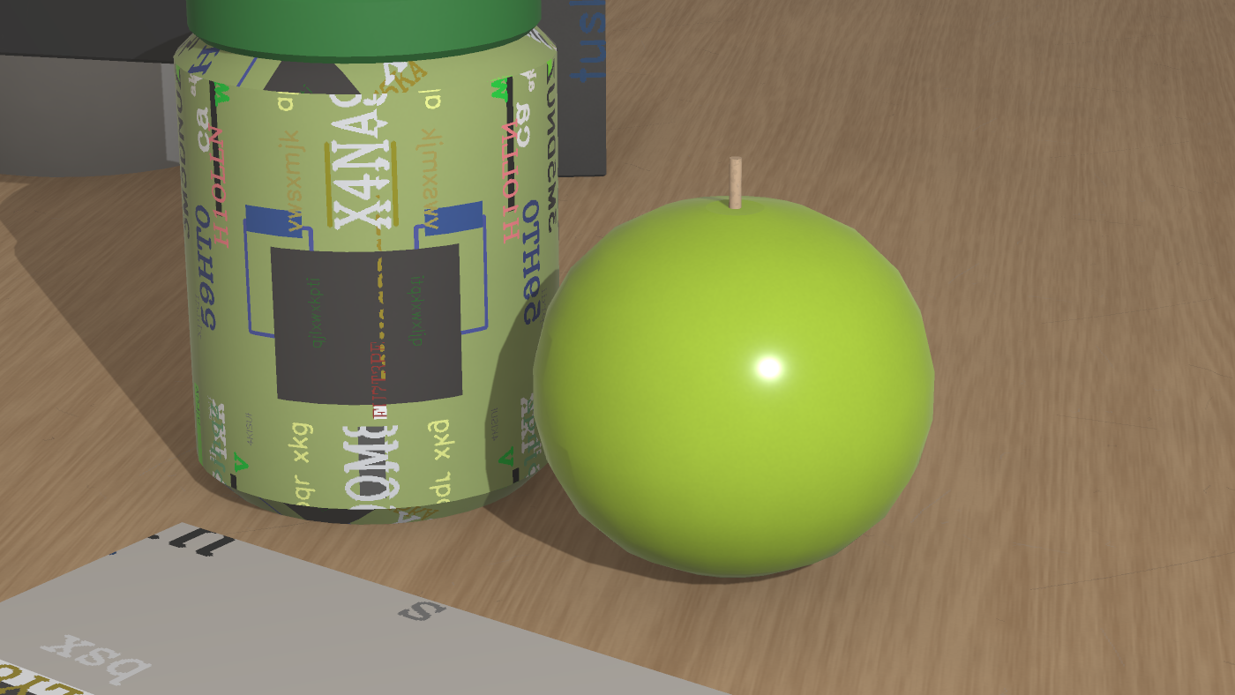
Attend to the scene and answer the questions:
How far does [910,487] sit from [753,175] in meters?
0.267

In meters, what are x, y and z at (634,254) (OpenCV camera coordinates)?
(0.003, -0.018, 0.514)

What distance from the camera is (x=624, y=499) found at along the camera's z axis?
51.0 cm

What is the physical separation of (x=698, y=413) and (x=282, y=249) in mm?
101

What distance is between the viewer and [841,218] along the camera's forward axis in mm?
789

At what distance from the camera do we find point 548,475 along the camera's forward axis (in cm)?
59.1

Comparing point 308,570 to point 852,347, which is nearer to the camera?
point 308,570

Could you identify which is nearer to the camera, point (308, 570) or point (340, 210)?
point (308, 570)

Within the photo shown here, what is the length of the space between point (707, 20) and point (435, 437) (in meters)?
0.534

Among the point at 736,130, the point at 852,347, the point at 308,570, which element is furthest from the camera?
the point at 736,130

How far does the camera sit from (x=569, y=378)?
20.18 inches

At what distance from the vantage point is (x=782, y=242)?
51.0 cm

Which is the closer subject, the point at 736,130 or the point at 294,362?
the point at 294,362

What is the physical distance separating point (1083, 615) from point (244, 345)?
0.182 metres

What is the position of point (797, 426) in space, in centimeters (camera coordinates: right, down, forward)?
(3.4, 1.5, 49.8)

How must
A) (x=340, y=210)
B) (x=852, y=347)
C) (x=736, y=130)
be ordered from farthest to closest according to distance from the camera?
(x=736, y=130)
(x=340, y=210)
(x=852, y=347)

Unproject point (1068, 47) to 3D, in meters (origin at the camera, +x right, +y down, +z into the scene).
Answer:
(0.174, -0.116, 1.013)

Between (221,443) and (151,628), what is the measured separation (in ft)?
0.485

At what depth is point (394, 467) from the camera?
1.819 feet

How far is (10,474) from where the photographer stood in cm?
59.3

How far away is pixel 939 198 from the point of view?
80.9 centimetres

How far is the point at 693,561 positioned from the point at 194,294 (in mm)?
129

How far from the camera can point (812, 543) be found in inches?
20.26
